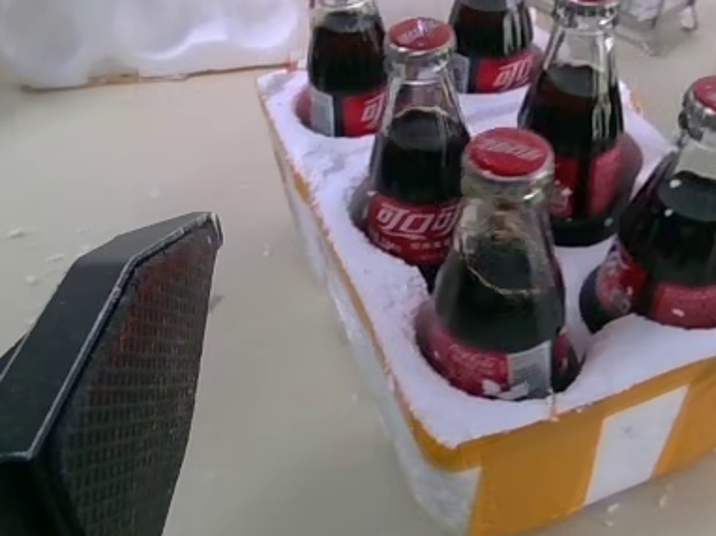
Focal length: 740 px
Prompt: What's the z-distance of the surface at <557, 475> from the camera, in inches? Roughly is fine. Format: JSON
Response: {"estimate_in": 11}

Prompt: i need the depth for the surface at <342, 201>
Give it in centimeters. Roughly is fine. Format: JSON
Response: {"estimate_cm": 35}

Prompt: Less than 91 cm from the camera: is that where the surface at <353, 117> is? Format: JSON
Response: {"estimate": true}

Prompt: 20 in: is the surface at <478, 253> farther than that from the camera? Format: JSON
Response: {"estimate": false}

